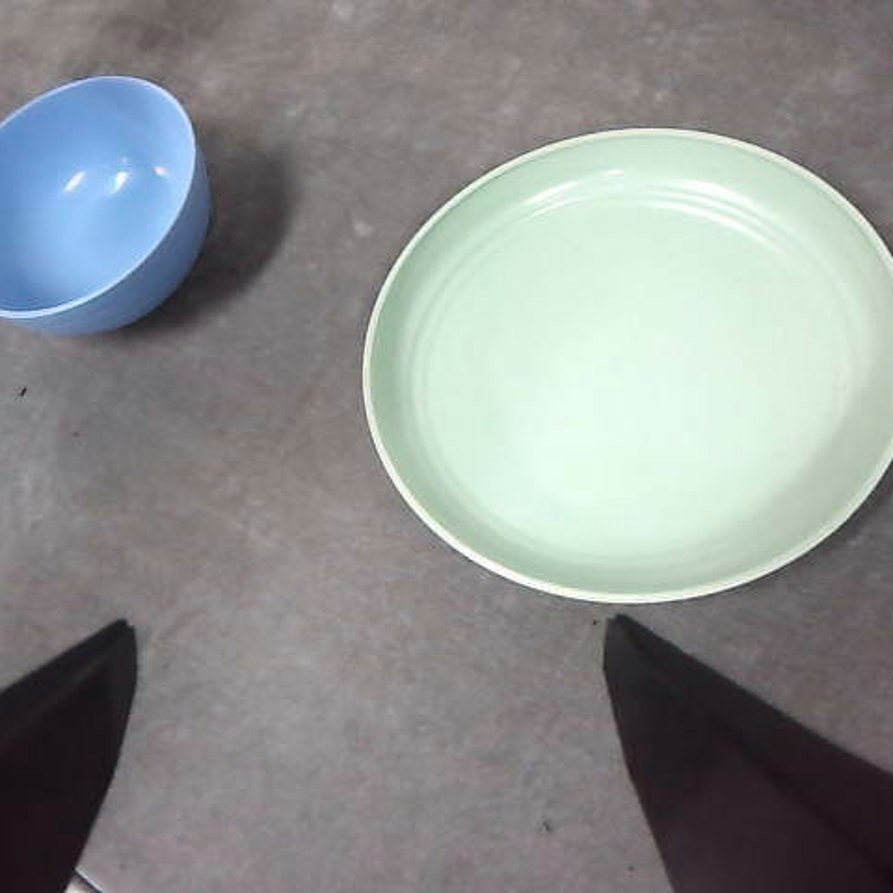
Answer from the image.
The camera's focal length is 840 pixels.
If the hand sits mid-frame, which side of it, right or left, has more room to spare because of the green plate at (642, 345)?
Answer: Left
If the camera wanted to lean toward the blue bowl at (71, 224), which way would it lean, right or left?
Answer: Left
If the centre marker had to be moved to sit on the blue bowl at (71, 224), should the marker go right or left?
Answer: Left
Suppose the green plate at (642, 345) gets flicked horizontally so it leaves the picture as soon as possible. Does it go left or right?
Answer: Right
